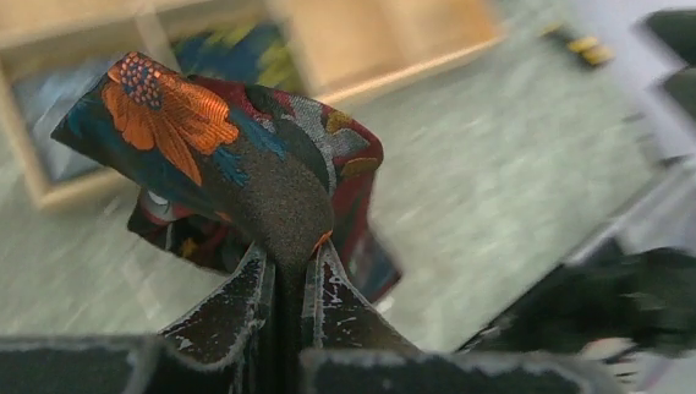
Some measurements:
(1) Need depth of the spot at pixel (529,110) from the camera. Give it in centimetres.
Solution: 60.2 centimetres
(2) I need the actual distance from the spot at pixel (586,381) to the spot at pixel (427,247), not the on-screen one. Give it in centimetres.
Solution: 47.7 centimetres
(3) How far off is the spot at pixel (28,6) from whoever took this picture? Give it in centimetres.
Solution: 38.6 centimetres
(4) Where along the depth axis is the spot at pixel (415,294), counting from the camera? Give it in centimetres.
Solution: 49.0 centimetres
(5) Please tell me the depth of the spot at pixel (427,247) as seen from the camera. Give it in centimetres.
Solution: 50.6 centimetres
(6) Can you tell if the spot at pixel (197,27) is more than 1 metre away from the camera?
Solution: no
